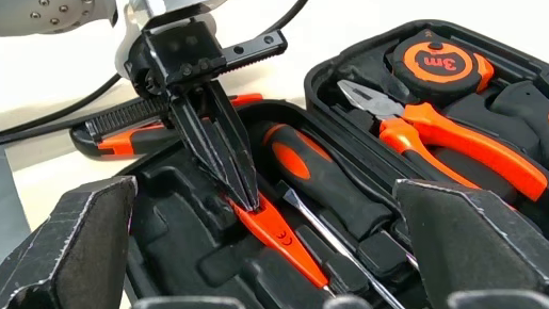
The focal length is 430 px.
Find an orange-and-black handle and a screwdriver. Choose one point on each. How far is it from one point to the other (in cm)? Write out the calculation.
Orange-and-black handle: pixel (305, 164), depth ≈ 23.6 cm
Screwdriver: pixel (265, 223), depth ≈ 21.8 cm
Difference across the image ≈ 3.8 cm
Depth difference = 23.6 - 21.8 = 1.8 cm
Total distance = √(difference across the image² + depth difference²) = √(3.8² + 1.8²) = 4.2 cm
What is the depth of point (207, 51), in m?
0.218
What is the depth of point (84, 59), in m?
0.370
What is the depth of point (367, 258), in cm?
20.1
